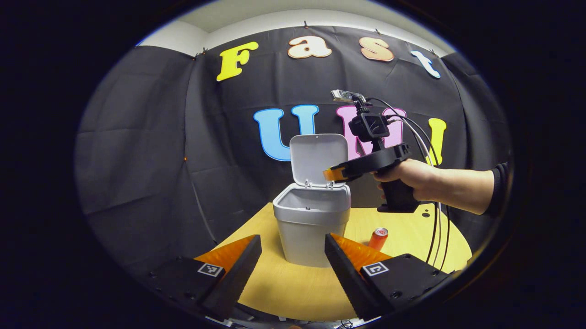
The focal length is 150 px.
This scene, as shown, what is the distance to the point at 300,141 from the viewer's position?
0.482 m

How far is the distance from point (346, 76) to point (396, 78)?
0.911ft

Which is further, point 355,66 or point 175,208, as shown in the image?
point 175,208

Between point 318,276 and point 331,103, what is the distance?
0.807 m

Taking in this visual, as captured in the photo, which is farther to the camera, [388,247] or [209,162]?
[209,162]

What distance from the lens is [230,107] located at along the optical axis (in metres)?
0.722

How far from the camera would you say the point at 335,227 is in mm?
323

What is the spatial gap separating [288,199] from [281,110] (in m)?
0.487

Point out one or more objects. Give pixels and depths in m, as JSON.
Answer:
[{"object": "wooden table", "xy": [403, 233], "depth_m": 0.489}, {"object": "grey bin", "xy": [312, 228], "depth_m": 0.342}, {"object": "red pop can", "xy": [378, 238], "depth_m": 0.400}]

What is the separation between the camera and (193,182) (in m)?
0.715

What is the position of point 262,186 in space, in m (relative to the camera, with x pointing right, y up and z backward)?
(-0.186, -0.122, -0.871)

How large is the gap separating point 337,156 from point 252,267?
433 mm

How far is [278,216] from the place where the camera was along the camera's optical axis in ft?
1.194

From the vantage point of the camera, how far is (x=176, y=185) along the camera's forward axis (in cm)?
60.3

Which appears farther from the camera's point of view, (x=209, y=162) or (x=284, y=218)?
(x=209, y=162)

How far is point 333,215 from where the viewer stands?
313 millimetres

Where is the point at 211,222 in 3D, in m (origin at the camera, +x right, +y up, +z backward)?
(-0.548, -0.408, -0.817)

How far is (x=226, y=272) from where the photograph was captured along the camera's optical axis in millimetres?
64
